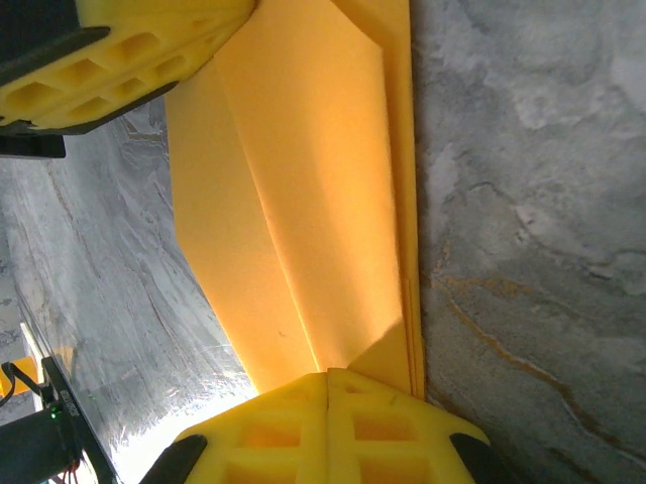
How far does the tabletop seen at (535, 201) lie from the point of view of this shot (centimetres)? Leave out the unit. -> 5.8
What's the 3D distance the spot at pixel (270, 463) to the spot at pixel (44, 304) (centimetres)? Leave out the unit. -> 45.3
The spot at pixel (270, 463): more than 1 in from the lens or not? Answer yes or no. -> Yes.
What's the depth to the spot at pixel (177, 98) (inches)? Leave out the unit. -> 4.7
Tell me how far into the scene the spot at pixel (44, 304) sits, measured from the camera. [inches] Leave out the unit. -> 16.1
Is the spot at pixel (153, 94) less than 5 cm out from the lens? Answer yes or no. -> No.
